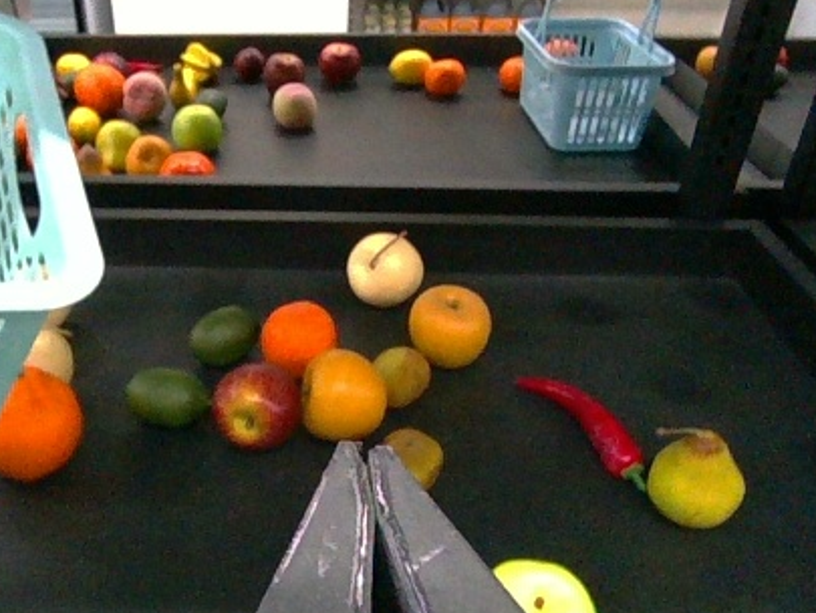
[request] Which side edge of the image is the red chilli seen at 603,428 not close to, right or left?
[reply] left
[request] Of the lemon seen at 696,480 or the apple seen at 256,402, which would a right-moving sweep hit last?
[reply] the lemon
[request] To help someone find the apple seen at 256,402, should I tell them to look right of the lemon seen at 696,480 in the image?
[reply] no
[request] Measuring sideways from the red chilli seen at 603,428, which edge of the frame, right or left, could a ruler reach only in the longest distance?
[reply] left
